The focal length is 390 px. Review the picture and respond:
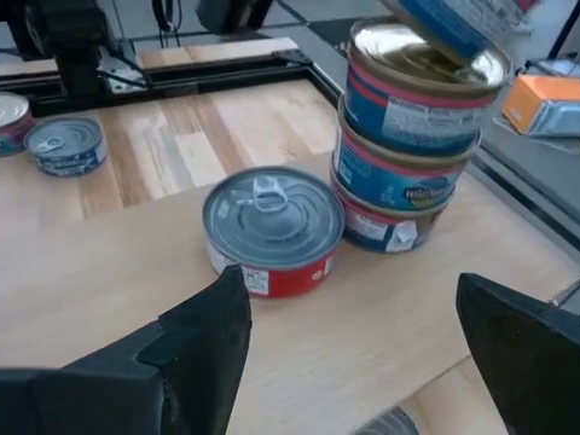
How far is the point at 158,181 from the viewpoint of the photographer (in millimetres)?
518

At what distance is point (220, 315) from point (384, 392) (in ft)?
0.50

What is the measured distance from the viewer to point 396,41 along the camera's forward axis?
8.05 inches

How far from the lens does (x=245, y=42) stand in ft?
2.63

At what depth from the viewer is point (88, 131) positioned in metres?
0.53

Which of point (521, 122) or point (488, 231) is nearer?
point (488, 231)

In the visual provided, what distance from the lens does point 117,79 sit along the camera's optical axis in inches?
25.10

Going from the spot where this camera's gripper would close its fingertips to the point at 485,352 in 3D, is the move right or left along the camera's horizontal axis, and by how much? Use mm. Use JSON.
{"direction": "right", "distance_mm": 25}

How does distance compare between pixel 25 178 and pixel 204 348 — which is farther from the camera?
pixel 25 178

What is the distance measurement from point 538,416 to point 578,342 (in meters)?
0.02

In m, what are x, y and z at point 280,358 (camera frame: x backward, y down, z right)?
(-0.211, 0.076, -0.004)

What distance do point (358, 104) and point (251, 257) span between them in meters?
0.10

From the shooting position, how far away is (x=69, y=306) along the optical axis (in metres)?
0.23

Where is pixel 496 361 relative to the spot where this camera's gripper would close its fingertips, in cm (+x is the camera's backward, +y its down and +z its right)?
(2.6, 1.3, 2.6)

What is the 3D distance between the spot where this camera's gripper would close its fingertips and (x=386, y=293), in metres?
0.14

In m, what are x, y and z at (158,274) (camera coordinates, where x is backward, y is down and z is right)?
(-0.245, 0.035, -0.079)

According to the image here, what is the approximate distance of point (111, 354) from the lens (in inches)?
2.53

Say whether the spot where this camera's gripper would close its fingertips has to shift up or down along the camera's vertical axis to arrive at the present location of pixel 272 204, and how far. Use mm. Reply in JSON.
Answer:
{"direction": "up", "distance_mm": 27}

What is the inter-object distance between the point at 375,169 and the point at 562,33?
138.09 inches

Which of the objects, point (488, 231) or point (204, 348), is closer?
point (204, 348)

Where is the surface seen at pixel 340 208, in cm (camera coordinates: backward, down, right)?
(-25.0, -0.6, 3.3)

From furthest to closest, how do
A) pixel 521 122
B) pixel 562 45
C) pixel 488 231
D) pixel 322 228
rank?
pixel 562 45 → pixel 521 122 → pixel 488 231 → pixel 322 228

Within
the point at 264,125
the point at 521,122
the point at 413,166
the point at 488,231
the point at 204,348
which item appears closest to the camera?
the point at 204,348

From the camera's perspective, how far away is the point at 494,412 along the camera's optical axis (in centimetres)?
33.0

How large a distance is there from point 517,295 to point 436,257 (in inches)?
7.45

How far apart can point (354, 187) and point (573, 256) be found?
17.8 cm

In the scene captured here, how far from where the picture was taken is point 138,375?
0.06 metres
